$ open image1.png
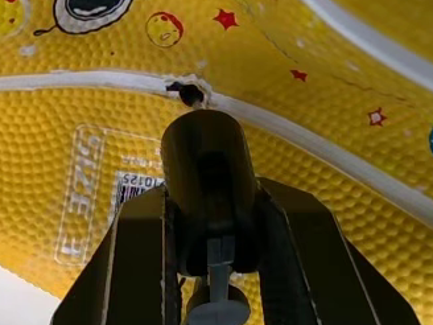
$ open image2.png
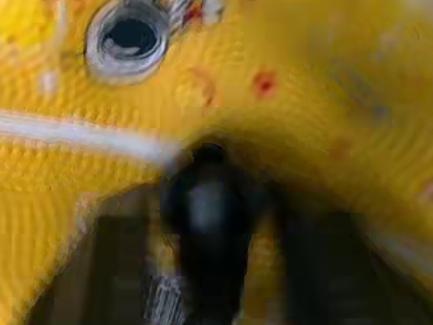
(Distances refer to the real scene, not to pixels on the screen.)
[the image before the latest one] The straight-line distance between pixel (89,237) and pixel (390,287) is 7.0 cm.
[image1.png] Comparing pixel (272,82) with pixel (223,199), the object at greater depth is pixel (272,82).
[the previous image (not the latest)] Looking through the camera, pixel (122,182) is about 11.9 cm away.
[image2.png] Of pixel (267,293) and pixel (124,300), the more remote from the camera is pixel (267,293).
